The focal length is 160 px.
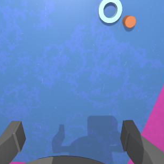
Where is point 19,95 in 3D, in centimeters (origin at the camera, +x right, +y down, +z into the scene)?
(-18.6, 4.1, 46.8)

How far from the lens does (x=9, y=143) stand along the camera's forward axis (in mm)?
123

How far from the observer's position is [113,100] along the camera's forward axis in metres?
0.485

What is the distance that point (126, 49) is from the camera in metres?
0.418

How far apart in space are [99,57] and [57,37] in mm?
118

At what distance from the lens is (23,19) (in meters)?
0.379

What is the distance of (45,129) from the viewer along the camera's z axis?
1.735ft

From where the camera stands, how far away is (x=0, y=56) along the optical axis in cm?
41.7

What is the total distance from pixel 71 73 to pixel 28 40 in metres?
0.137

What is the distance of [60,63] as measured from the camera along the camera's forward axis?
1.409ft

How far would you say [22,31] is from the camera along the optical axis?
0.391 m

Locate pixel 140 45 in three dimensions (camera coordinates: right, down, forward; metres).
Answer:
(0.151, -0.093, 0.415)

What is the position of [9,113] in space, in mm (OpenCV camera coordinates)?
(-229, 99, 495)

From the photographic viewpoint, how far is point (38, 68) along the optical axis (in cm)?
43.3
